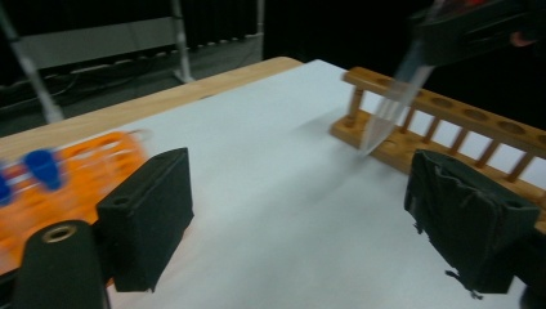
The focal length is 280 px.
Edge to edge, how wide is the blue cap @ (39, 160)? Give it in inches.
0.5 inches
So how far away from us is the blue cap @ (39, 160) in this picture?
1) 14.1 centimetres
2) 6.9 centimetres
1
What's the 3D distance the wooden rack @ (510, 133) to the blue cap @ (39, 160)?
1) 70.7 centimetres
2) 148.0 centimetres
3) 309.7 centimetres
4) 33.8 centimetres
4
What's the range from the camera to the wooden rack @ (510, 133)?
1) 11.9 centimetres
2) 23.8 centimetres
2
